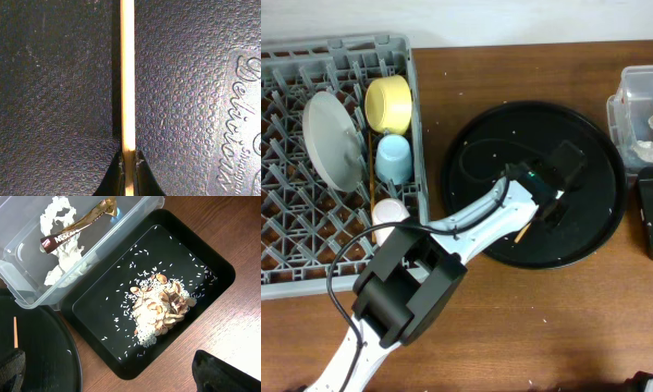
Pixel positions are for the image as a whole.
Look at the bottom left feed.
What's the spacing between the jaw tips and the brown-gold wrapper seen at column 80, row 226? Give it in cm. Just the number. 30.6
